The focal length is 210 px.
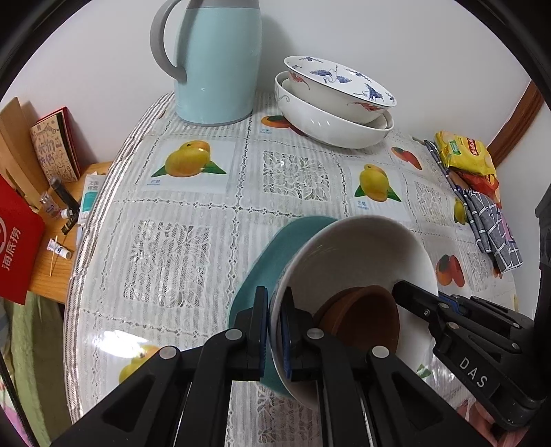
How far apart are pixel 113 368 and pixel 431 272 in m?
0.26

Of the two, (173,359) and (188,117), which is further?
(188,117)

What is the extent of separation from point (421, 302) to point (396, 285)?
1.12 inches

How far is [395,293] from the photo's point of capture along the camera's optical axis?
0.442ft

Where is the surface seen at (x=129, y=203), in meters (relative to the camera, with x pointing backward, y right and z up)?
(-0.186, -0.151, 0.039)

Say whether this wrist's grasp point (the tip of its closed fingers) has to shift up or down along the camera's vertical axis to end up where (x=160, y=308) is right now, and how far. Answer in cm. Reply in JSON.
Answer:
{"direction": "down", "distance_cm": 2.3}

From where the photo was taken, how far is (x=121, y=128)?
1.162 feet

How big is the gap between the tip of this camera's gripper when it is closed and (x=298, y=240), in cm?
5.3

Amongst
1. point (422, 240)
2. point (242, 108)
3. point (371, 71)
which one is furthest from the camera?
point (371, 71)

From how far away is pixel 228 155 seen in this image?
23.7 centimetres

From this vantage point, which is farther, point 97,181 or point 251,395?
point 97,181

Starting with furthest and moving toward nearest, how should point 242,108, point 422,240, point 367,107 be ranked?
point 242,108 → point 422,240 → point 367,107

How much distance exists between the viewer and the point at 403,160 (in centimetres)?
32.2

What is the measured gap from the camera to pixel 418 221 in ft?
0.83

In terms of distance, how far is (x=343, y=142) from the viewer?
249 millimetres

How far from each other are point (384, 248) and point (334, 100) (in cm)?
19.0

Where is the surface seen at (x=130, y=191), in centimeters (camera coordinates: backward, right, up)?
(-19.2, -15.7, 5.3)

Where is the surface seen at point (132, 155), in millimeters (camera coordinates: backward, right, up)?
(-216, -181, 108)

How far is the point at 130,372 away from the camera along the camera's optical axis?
0.12 metres

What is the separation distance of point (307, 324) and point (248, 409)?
112 millimetres

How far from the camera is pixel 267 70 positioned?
11.86 inches

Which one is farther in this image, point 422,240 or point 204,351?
point 422,240

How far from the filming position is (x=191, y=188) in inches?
8.12

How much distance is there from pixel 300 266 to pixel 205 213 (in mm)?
119

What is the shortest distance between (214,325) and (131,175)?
0.632 feet

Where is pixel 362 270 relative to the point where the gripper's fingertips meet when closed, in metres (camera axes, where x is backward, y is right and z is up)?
(-0.013, 0.066, 0.012)

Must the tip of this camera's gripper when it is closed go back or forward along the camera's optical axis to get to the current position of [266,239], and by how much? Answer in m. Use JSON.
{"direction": "forward", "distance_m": 0.066}
